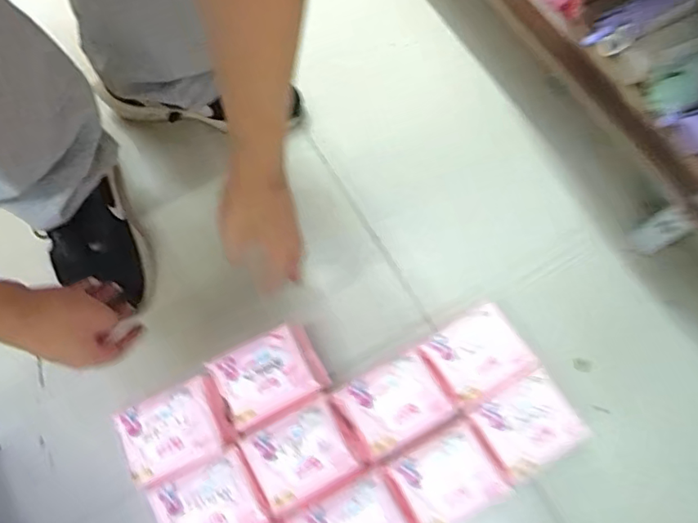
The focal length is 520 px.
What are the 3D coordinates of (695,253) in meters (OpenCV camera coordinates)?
(0.450, -0.010, 0.679)

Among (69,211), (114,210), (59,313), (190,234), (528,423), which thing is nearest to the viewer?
(59,313)

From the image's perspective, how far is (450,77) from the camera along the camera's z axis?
2.701 feet

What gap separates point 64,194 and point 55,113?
106mm

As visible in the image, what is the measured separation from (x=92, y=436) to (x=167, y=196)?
1.113ft

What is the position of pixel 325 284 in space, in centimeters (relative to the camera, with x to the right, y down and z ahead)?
(-3.1, 3.1, 70.4)

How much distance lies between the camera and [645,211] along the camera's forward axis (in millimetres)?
678

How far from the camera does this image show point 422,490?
1.721ft

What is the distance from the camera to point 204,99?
70.3cm

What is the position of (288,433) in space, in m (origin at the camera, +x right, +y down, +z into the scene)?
(-0.063, 0.181, 0.549)

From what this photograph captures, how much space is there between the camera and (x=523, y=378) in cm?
56.3

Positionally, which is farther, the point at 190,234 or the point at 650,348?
the point at 190,234

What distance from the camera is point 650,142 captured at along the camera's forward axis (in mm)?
582

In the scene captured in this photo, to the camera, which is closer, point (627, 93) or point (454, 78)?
point (627, 93)

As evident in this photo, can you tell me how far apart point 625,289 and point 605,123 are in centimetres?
22.1

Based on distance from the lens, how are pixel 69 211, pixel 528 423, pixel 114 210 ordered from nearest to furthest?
1. pixel 528 423
2. pixel 69 211
3. pixel 114 210

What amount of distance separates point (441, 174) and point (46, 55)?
505 mm

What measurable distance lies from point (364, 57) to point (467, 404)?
0.559 m

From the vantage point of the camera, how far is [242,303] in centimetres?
74.8

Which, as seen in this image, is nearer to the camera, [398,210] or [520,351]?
[520,351]

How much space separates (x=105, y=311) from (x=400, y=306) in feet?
1.194

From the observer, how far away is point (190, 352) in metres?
0.717

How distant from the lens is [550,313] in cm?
68.3
